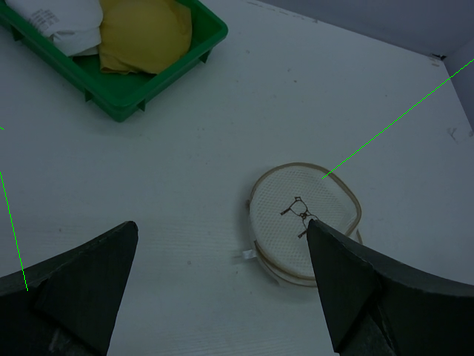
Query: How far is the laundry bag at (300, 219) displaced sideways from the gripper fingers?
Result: 3.5 inches to the right
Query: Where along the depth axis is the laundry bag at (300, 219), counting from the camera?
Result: 15.4 inches
